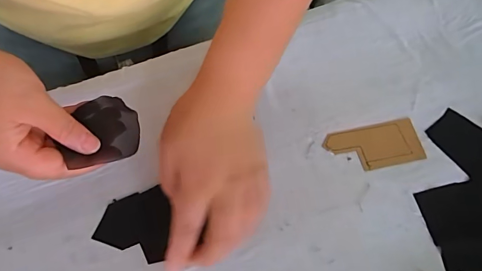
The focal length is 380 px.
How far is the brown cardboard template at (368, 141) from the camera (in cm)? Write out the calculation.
Endpoints: (326, 150), (416, 132)
Actual size ≈ 8.3 cm
Size in the image = √((416 - 326)² + (150 - 132)²) = 92 px
Depth = focal length × actual size / size in the image = 380 × 8.3 / 92 = 34.3 cm
